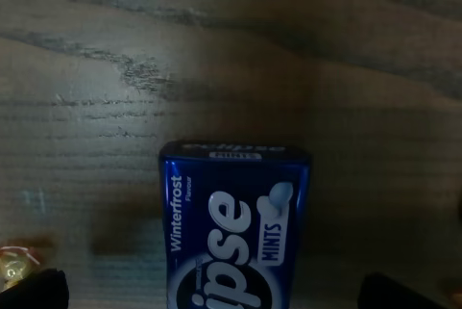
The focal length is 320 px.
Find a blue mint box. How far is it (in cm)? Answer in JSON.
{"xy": [235, 241], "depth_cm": 8.0}
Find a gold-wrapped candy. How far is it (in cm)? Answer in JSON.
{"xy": [14, 264], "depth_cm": 10.7}
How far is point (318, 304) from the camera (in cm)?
11.2
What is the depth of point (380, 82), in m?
0.093
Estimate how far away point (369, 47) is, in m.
0.091
